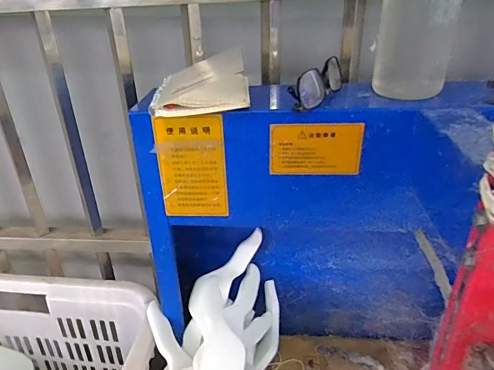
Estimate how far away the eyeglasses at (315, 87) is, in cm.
47.0
